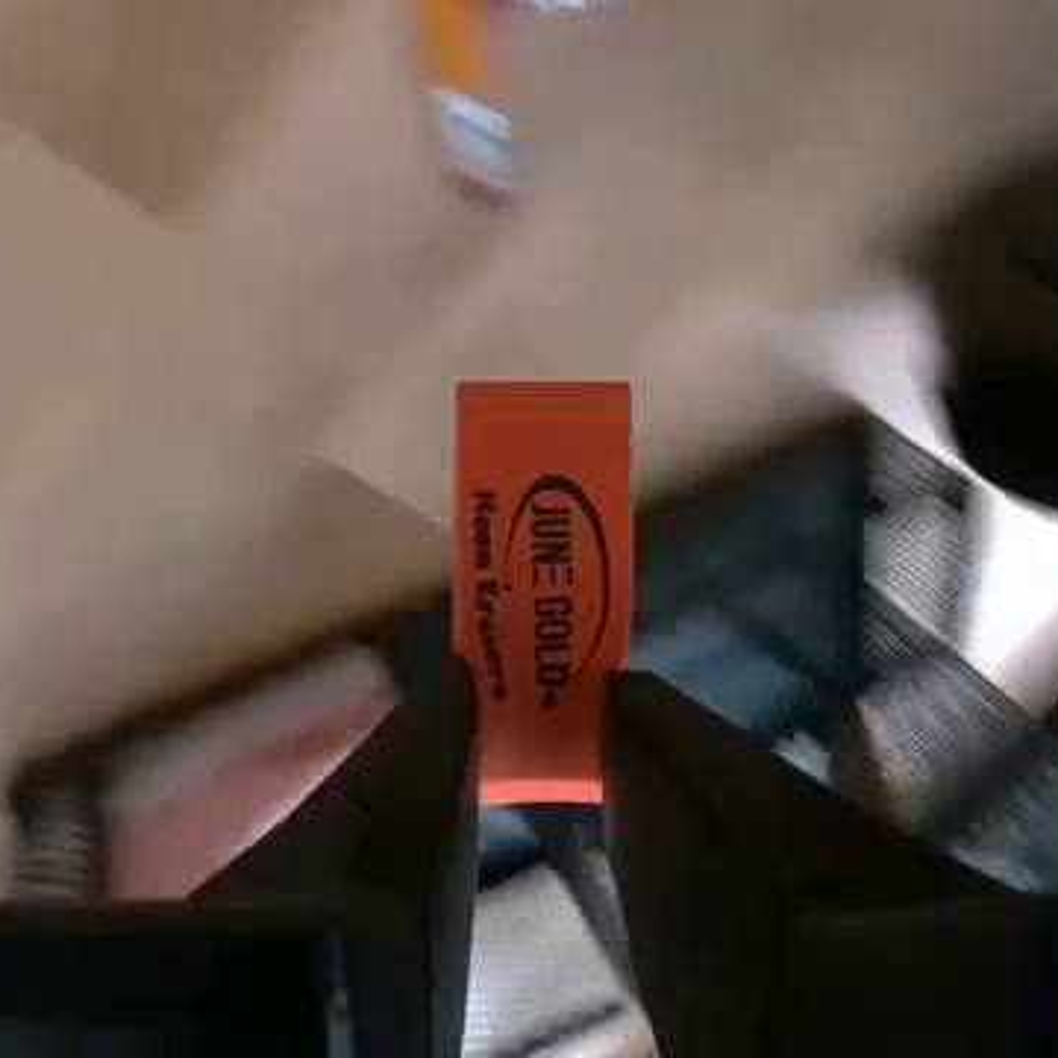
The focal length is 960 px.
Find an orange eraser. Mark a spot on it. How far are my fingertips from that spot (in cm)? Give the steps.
Where the fingertips would meet: pixel (551, 691), depth: about 10.9 cm
Orange eraser: pixel (542, 589), depth: about 9.7 cm
Forward = object depth - fingertip depth = 9.7 - 10.9 = -1.2 cm
Right of the fingertips: about -0.2 cm
Down from the fingertips: about -1.2 cm
Distance = sqrt(forward^2 + right^2 + down^2) = sqrt((-1.2)^2 + (-0.2)^2 + (-1.2)^2) = 1.7 cm
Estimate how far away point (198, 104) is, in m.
0.135
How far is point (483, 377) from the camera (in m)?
0.176
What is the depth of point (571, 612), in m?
0.097
